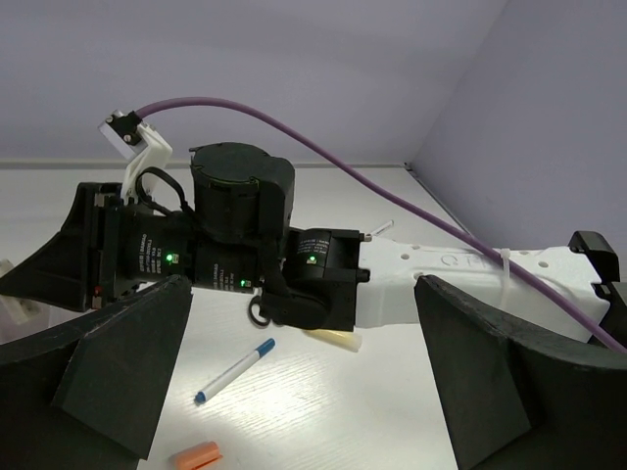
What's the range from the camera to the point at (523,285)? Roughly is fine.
0.28 meters
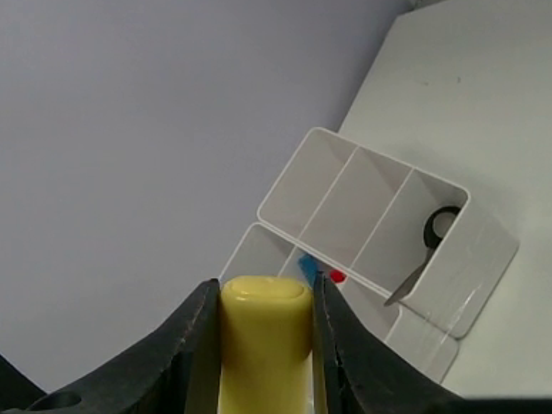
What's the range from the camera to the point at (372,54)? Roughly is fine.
0.77 meters
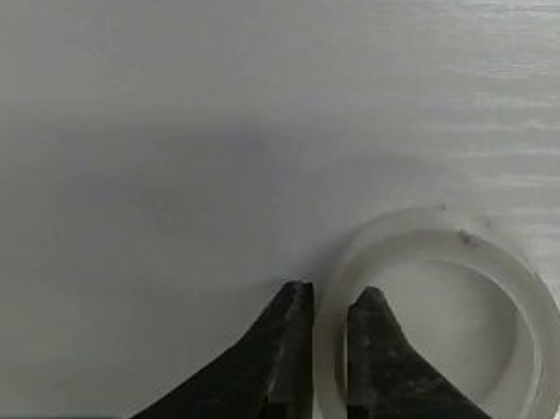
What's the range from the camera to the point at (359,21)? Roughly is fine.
0.14 meters
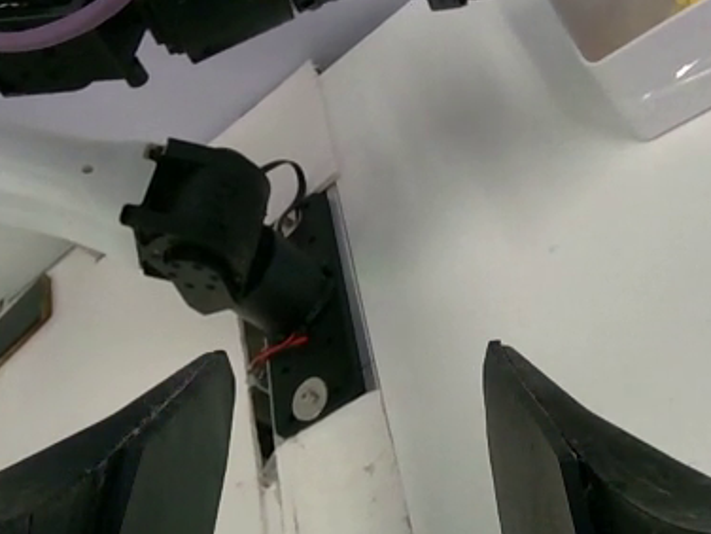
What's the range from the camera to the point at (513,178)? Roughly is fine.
0.47 meters
